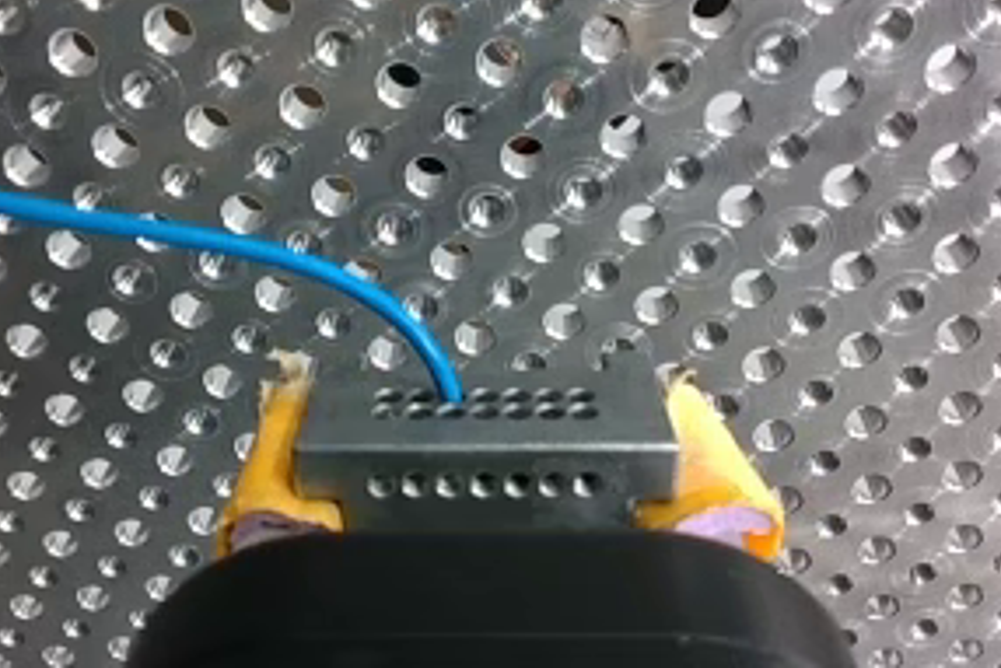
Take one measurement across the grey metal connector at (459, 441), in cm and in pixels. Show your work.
Real size ≈ 4.0 cm
Opposite edges: (298, 445), (673, 438)
Apparent size = √((673 − 298)² + (445 − 438)²) = 375 px
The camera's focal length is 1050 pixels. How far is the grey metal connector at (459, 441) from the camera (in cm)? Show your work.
Depth = focal length × real size / apparent size = 1050 × 4.0 / 375 = 11.2 cm
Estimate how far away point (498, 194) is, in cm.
21.5
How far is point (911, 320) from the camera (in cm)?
22.4
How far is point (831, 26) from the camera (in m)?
0.193
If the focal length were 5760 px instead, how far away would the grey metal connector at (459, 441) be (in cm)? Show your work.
Depth = focal length × real size / apparent size = 5760 × 4.0 / 375 = 61.4 cm
